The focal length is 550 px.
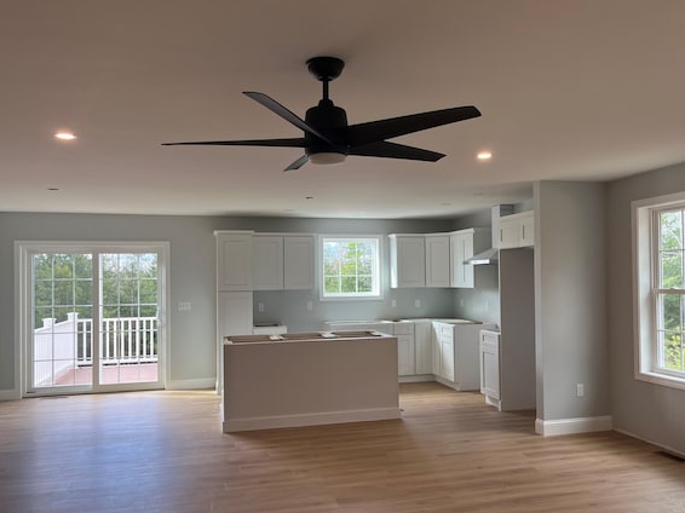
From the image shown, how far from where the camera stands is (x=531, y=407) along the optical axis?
20.8 feet

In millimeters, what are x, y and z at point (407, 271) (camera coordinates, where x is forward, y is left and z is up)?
(8435, -989, -233)

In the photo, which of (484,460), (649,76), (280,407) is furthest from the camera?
(280,407)

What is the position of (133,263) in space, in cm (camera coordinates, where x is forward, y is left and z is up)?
(785, 292, -10)

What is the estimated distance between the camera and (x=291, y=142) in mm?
2330

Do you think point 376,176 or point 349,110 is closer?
point 349,110

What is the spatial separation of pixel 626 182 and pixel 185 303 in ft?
18.8

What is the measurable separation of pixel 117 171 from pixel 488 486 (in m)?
3.81

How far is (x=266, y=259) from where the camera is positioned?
7910 millimetres

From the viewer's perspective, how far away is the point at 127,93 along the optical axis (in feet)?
8.91

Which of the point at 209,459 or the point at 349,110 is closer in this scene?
the point at 349,110

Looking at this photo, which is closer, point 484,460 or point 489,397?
point 484,460

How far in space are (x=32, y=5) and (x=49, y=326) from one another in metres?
6.70

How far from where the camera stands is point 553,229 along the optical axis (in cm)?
534

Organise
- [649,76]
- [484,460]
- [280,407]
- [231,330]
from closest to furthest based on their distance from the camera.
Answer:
[649,76], [484,460], [280,407], [231,330]

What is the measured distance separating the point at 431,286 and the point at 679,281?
4.04 meters

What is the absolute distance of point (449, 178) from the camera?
5.14m

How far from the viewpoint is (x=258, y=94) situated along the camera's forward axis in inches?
73.8

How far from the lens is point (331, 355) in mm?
5944

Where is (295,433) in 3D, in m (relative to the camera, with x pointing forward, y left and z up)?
(5.51, 0.46, -1.77)

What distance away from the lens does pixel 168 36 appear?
6.86 feet

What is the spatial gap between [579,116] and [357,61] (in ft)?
5.08

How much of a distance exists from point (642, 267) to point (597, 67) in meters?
3.20
